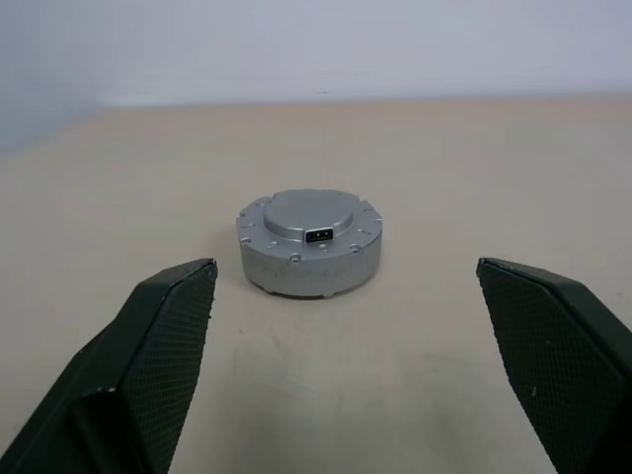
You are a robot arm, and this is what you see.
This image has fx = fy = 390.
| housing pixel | (308, 246) |
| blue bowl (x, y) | Not in this picture |
